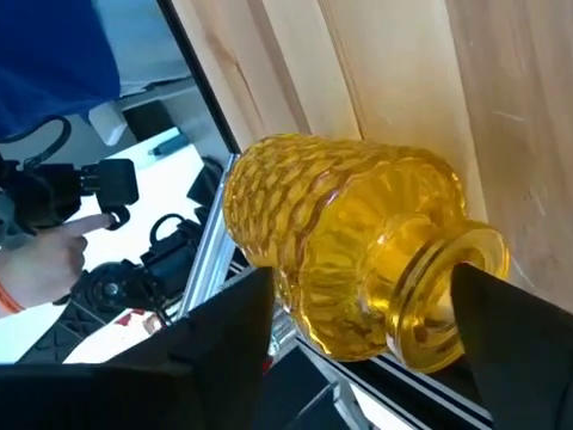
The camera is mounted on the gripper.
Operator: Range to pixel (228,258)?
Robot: About 28.8 cm.
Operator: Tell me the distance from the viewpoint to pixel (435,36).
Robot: About 11.0 cm.
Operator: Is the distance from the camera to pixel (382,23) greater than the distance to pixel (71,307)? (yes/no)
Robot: No.
